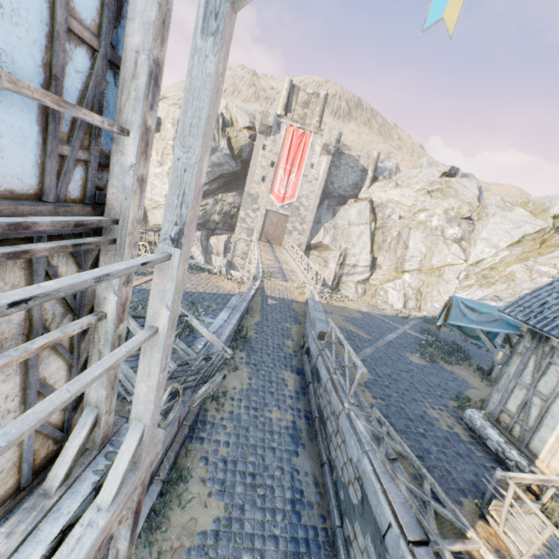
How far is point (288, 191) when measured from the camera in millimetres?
33562

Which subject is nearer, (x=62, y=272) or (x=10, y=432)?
(x=10, y=432)

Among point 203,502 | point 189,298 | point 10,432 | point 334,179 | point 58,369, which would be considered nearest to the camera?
point 10,432

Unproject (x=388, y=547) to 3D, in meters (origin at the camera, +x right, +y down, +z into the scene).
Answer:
(1.83, 4.50, 4.70)

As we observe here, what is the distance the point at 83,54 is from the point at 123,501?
4.48 m

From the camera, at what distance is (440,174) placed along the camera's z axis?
1423 inches

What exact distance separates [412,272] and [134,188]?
31.0 metres

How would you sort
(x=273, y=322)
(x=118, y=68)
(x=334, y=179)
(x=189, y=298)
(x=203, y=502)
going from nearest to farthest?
(x=118, y=68) < (x=203, y=502) < (x=189, y=298) < (x=273, y=322) < (x=334, y=179)

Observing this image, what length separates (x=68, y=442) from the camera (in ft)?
10.6

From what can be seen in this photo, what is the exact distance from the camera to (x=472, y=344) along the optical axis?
16375mm

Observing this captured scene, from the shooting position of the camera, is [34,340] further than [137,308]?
No

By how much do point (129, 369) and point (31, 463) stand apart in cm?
216

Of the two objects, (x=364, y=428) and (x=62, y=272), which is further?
(x=364, y=428)

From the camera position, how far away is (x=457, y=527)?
4.98 m

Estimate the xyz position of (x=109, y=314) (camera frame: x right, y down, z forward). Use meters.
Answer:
(-1.89, 0.39, 3.11)

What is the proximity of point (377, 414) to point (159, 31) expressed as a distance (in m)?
8.41

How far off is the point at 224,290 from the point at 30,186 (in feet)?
39.1

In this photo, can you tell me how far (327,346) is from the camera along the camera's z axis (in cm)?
1000

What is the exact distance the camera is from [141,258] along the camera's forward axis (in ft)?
8.05

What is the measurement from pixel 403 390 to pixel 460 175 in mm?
42082

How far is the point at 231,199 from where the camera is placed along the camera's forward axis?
1361 inches

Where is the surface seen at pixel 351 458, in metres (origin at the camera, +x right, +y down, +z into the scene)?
(1.70, 4.23, 6.59)

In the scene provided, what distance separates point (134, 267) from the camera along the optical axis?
2.25 metres
